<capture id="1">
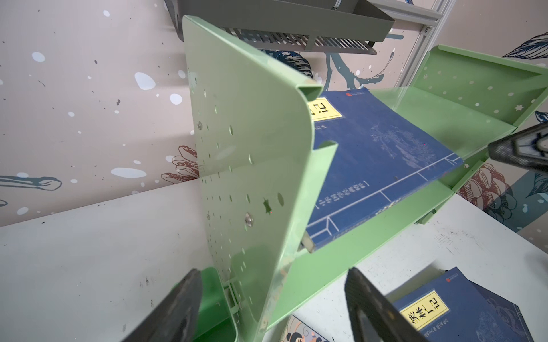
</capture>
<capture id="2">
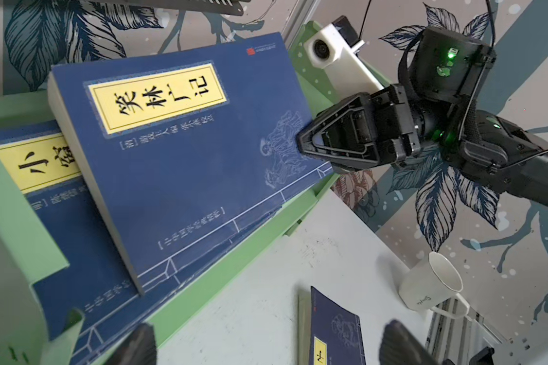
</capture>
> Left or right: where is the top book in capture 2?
left
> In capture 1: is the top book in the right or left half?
right
